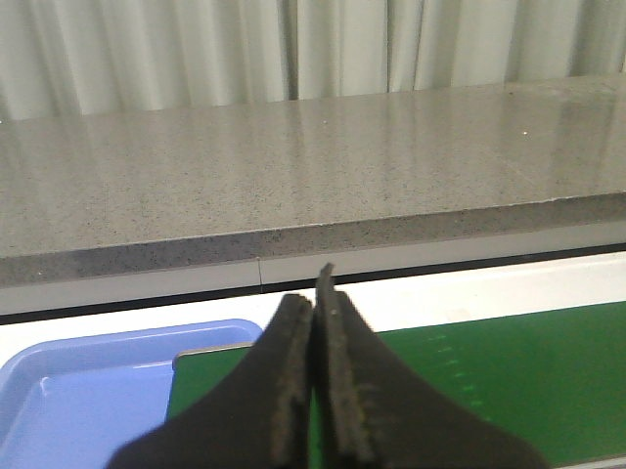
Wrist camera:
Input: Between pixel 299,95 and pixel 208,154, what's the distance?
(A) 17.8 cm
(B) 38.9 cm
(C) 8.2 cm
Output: B
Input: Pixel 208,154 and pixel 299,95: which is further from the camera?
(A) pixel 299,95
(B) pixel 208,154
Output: A
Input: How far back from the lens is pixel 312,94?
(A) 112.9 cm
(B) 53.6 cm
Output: A
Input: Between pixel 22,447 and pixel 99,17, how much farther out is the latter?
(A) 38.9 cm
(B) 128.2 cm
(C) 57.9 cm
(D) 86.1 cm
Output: C
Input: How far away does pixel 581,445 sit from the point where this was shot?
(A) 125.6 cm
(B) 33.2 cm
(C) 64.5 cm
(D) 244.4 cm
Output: B
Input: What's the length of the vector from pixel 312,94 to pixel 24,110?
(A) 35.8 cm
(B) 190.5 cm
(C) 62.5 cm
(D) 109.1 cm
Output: C
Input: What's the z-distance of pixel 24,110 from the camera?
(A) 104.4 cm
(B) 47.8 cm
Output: A
